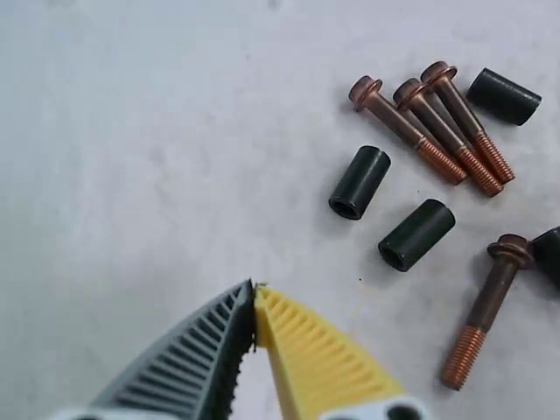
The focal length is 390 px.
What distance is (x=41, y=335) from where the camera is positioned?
0.183 metres

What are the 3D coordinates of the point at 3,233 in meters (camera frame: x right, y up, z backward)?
(-0.139, -0.010, -0.199)

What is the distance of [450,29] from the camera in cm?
23.9

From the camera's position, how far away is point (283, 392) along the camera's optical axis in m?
0.092

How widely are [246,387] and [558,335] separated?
0.463 ft

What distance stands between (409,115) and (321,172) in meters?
0.059

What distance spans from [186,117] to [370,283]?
0.434 feet

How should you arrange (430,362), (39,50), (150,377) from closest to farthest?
1. (150,377)
2. (430,362)
3. (39,50)

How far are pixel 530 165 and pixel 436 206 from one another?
67 mm

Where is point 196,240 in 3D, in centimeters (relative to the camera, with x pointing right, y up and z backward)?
(-4.2, -1.4, -19.5)

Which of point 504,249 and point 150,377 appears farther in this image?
point 504,249

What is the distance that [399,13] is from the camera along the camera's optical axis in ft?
0.803

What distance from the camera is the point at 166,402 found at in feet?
0.264

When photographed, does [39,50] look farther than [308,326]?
Yes

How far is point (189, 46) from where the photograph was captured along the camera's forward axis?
24.0 cm

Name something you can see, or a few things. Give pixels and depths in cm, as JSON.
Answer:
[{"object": "sleeves", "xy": [359, 183], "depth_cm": 18.4}]

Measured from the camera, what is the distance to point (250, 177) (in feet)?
0.677

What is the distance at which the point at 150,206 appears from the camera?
20.1cm
